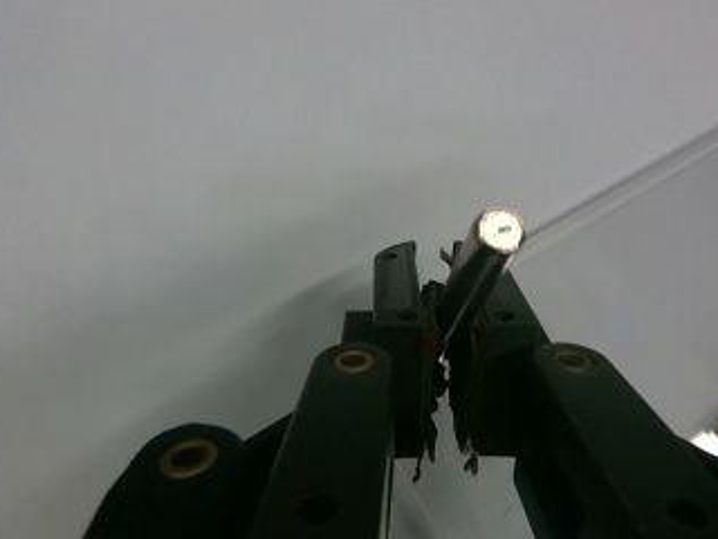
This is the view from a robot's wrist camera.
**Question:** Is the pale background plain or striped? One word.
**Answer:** Plain

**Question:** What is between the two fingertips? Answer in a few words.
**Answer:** A shiny metal rod

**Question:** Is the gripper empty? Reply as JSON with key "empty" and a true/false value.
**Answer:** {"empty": false}

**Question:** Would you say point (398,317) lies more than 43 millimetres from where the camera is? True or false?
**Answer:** true

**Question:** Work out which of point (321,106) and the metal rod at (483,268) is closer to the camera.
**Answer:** metal rod at (483,268)

